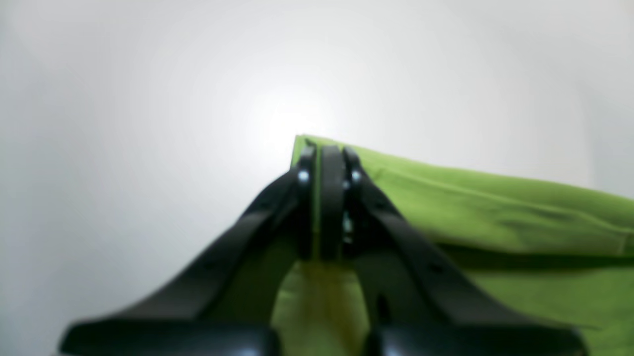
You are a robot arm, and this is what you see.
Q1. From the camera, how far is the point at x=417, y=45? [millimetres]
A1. 217 mm

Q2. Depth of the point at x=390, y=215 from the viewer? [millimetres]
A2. 83 mm

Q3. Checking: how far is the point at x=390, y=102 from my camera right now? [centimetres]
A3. 19.9 cm

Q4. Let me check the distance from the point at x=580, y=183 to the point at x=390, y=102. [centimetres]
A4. 14.4 cm

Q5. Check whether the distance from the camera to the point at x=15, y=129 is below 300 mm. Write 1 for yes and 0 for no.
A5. 1

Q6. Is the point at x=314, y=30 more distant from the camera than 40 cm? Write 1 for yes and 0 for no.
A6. 0

